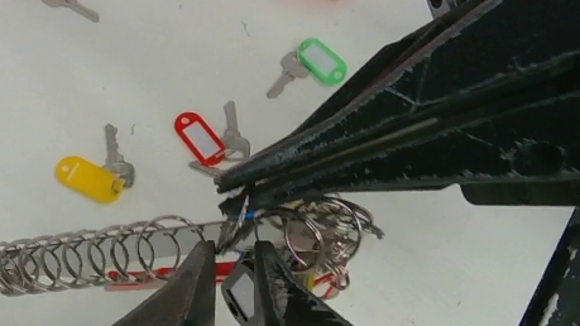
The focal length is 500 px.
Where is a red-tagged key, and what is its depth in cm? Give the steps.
Position in the image: (204, 143)
Opposite edges: (180, 115), (219, 162)
Size in pixels = √((219 − 180)² + (162 − 115)²) = 61 px
Actual size ≈ 4.8 cm
Depth = focal length × actual size ÷ size in pixels = 500 × 4.8 ÷ 61 = 39.3 cm
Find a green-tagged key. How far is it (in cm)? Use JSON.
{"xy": [316, 56], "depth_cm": 40.8}
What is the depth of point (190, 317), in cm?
8.9
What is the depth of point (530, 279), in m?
0.371
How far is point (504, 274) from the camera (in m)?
0.369
